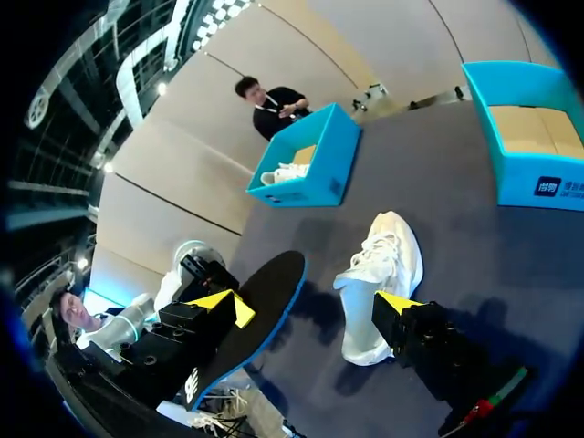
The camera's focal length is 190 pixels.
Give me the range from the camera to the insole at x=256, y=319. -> Approximately 0.161 m.
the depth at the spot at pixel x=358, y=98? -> Looks like 2.037 m.
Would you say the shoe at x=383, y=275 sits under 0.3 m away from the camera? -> Yes
